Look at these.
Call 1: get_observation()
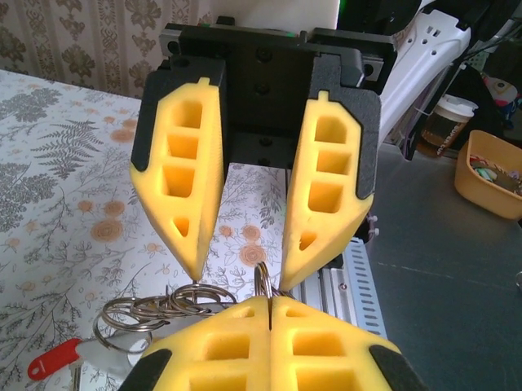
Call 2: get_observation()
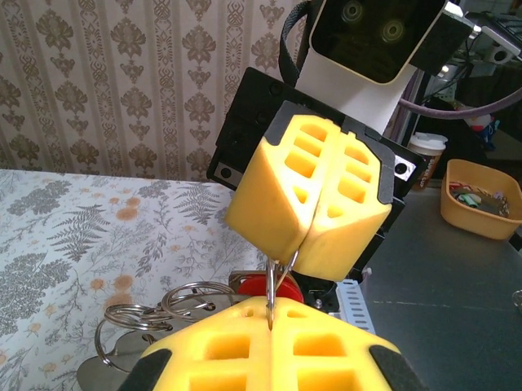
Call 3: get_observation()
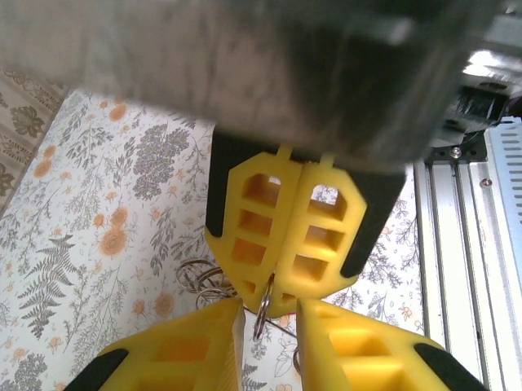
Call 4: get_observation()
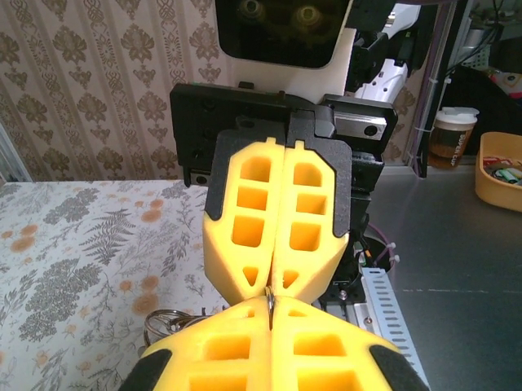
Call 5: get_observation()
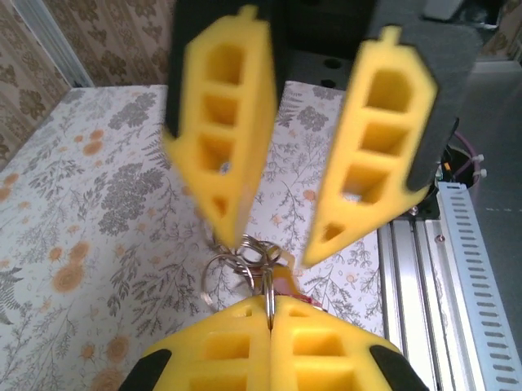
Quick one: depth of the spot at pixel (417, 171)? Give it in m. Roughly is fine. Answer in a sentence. Relative to the camera, the spot at pixel (417, 171) sits at a depth of 0.08m.
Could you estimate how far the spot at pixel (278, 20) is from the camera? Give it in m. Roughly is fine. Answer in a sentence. From the lens, the spot at pixel (278, 20) is about 0.09m away.
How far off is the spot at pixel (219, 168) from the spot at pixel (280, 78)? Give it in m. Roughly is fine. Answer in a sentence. Measured in 3D, the distance from the spot at pixel (280, 78) to the spot at pixel (219, 168) is 0.04m.
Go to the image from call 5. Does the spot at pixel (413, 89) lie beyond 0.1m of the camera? no
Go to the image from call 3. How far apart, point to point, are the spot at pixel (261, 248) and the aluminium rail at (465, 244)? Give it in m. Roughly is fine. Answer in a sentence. The vector from the spot at pixel (261, 248) to the aluminium rail at (465, 244) has a length of 0.34m.
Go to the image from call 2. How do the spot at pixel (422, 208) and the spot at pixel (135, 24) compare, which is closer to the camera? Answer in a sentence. Between the spot at pixel (422, 208) and the spot at pixel (135, 24), the one closer to the camera is the spot at pixel (135, 24).
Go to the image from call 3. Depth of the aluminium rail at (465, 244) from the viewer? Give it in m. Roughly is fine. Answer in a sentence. The picture puts the aluminium rail at (465, 244) at a depth of 0.36m.
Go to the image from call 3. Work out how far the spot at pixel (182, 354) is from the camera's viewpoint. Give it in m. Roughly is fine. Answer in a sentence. From where the picture was taken, the spot at pixel (182, 354) is about 0.08m away.
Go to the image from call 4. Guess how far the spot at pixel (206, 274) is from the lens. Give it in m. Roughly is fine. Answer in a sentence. Looking through the camera, the spot at pixel (206, 274) is about 0.12m away.
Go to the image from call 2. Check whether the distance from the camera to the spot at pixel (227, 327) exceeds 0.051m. yes
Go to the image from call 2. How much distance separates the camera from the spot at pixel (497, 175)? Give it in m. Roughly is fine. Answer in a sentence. From where the picture was taken, the spot at pixel (497, 175) is about 0.81m away.
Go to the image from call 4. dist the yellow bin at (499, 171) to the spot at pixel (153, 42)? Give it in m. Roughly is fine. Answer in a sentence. Going straight from the yellow bin at (499, 171) to the spot at pixel (153, 42) covers 0.82m.
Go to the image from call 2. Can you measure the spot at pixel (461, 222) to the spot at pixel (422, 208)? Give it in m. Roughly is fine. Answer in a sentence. The segment joining the spot at pixel (461, 222) and the spot at pixel (422, 208) has a length of 0.09m.
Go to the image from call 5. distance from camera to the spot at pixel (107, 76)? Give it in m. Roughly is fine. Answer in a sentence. The camera is separated from the spot at pixel (107, 76) by 0.83m.
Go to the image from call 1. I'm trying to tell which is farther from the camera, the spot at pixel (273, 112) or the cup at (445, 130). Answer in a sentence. Of the spot at pixel (273, 112) and the cup at (445, 130), the more distant from the viewpoint is the cup at (445, 130).
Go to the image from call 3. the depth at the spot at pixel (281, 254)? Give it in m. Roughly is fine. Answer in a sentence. The camera's distance to the spot at pixel (281, 254) comes out to 0.10m.
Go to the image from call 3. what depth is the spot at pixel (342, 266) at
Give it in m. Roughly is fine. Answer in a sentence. The range from the camera to the spot at pixel (342, 266) is 0.10m.
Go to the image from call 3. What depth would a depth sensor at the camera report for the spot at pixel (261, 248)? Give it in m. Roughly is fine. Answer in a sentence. The spot at pixel (261, 248) lies at roughly 0.11m from the camera.
